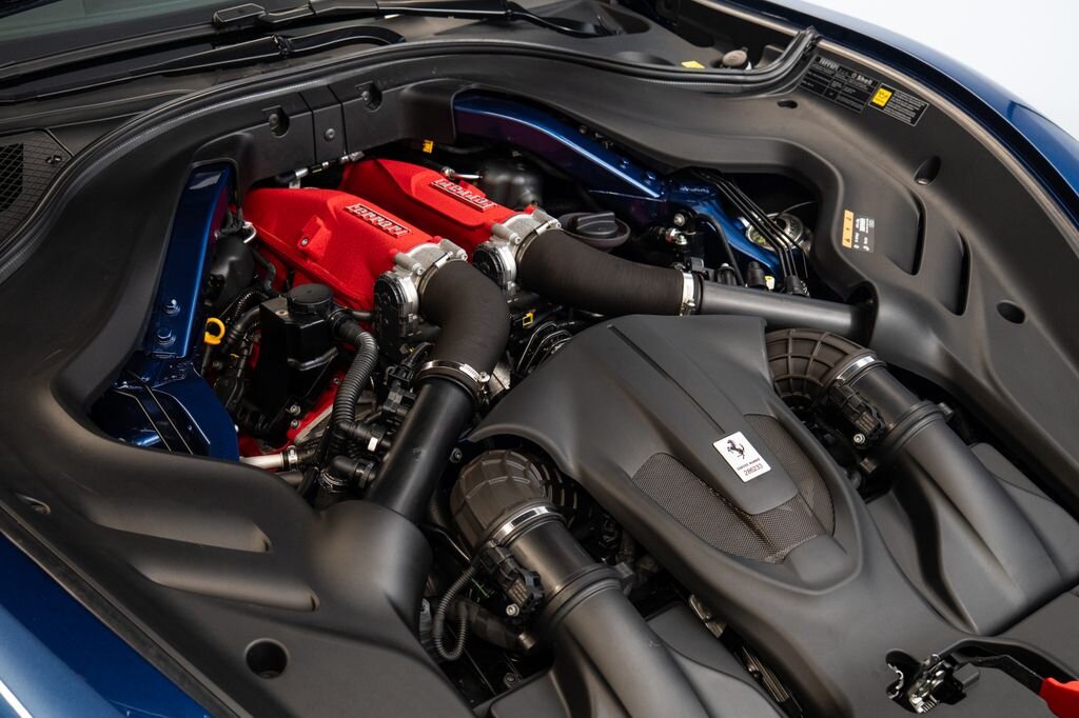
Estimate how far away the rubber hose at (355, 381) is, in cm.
173.0
